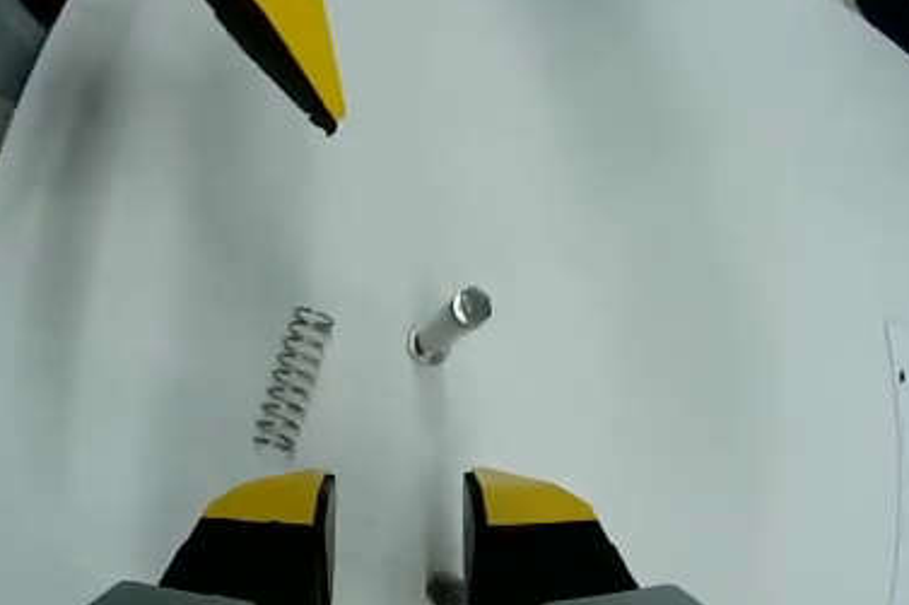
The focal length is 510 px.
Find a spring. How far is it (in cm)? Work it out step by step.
Location: (305, 341)
Opposite edges: (272, 447), (314, 308)
Size in the image = √((314 − 272)² + (447 − 308)²) = 145 px
Actual size ≈ 5.3 cm
Depth = focal length × actual size ÷ size in the image = 510 × 5.3 ÷ 145 = 18.6 cm
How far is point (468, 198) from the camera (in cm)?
21.6
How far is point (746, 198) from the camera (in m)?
0.246
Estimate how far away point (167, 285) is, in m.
0.184
